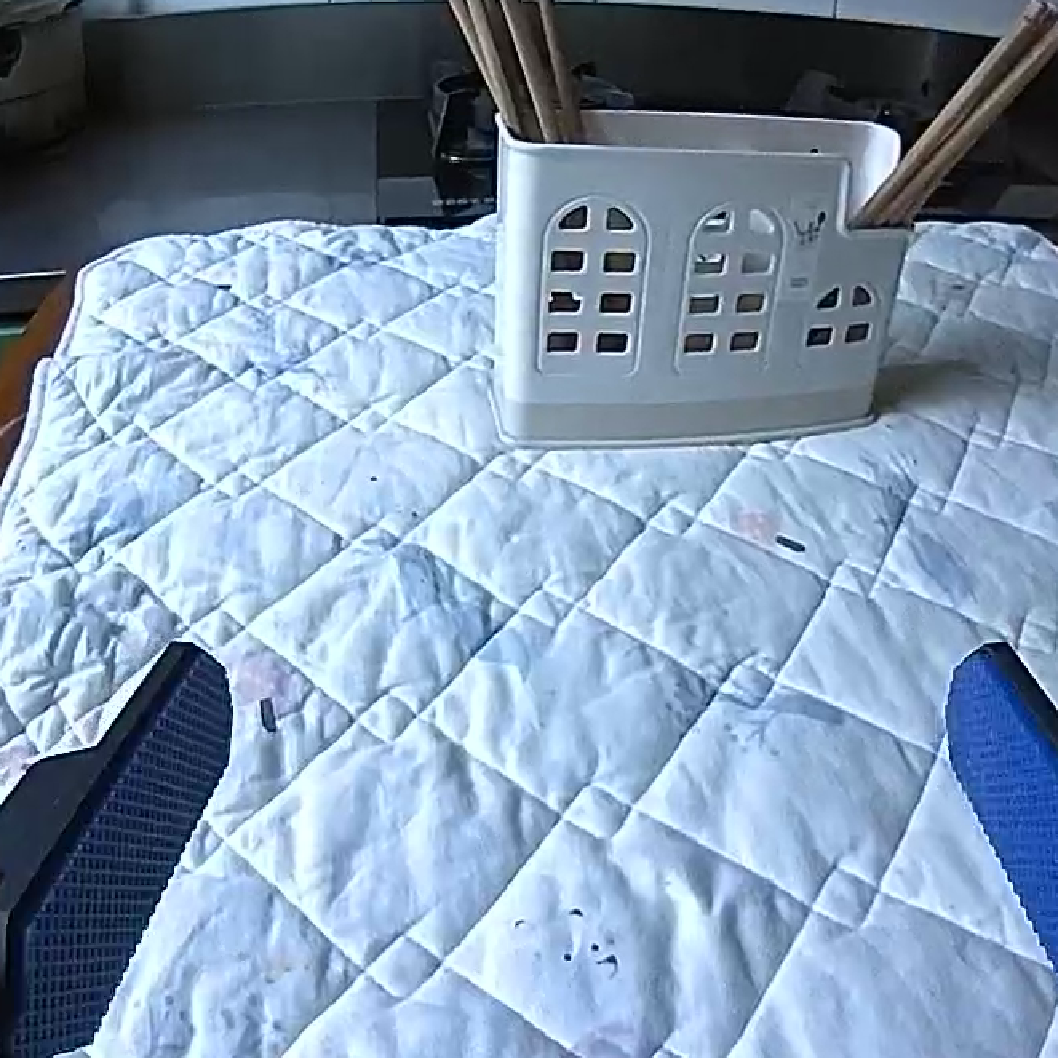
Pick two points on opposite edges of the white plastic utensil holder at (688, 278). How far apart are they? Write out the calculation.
Actual size ≈ 15.5 cm
Edge pixels: (704, 114), (704, 443)
Size in pixels = 443 - 114 = 329 px
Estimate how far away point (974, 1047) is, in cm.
20.2
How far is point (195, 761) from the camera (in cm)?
10.0
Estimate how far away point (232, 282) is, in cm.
59.2
